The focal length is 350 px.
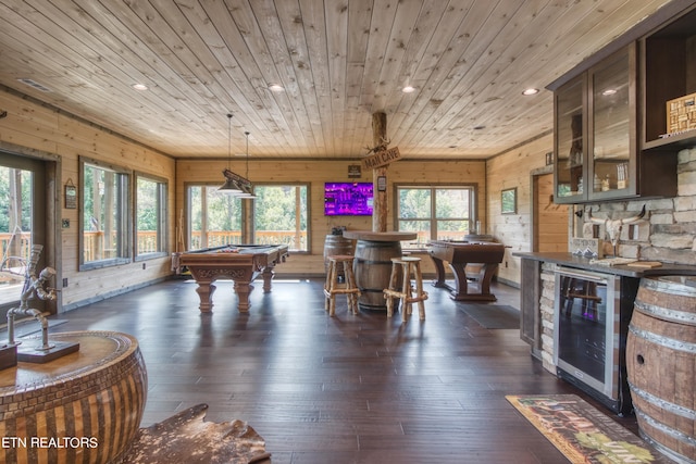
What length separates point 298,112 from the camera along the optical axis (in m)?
4.68

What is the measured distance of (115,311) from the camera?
185 inches

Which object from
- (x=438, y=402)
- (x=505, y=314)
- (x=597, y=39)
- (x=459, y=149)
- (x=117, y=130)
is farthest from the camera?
(x=459, y=149)

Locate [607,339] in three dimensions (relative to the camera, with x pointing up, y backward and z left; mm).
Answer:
(-654, -2141, -1577)

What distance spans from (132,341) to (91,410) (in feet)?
1.22

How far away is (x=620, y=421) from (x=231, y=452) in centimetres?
218

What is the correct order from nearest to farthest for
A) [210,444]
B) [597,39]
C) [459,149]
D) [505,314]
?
1. [210,444]
2. [597,39]
3. [505,314]
4. [459,149]

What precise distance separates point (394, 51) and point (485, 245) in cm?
330

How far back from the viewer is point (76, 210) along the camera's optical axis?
4953 millimetres

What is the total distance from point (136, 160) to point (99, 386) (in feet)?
19.9

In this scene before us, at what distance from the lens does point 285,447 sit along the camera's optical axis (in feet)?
5.95

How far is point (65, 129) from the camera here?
185 inches

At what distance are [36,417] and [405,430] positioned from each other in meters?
1.63

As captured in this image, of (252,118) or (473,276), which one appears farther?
(473,276)

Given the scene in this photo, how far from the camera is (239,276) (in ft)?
14.6

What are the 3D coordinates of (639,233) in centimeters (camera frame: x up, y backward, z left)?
(-1, -255, -212)

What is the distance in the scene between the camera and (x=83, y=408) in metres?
1.24

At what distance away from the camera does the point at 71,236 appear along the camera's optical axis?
4.84 m

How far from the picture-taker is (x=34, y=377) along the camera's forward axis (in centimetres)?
123

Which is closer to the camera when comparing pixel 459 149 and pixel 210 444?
pixel 210 444

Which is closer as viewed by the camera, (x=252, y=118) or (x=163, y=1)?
(x=163, y=1)

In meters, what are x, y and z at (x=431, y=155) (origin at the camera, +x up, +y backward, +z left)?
(1.64, -7.57, -1.79)

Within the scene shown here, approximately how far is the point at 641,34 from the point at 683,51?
28 centimetres
